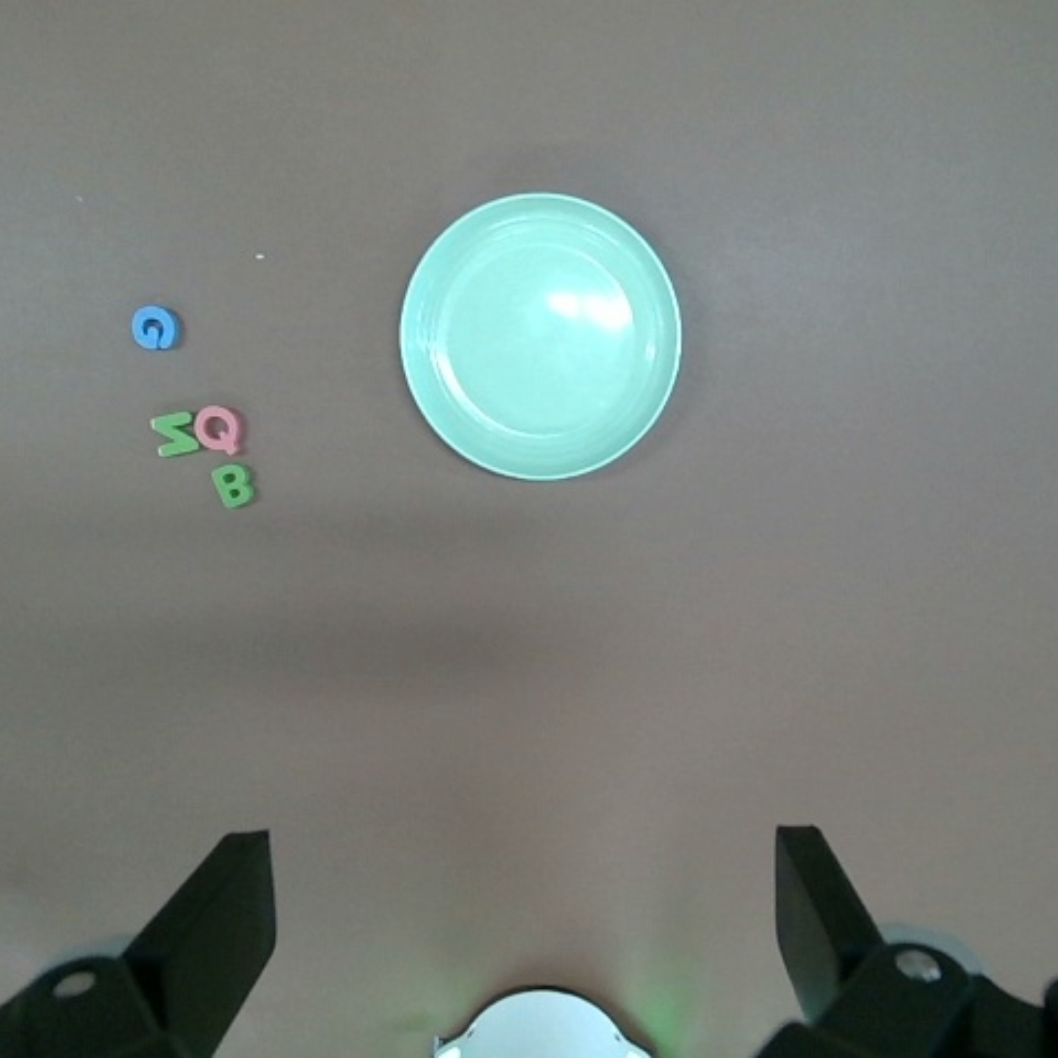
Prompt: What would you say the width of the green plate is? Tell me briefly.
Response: About 20.0 cm across.

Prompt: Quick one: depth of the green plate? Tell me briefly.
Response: Looks like 62.0 cm.

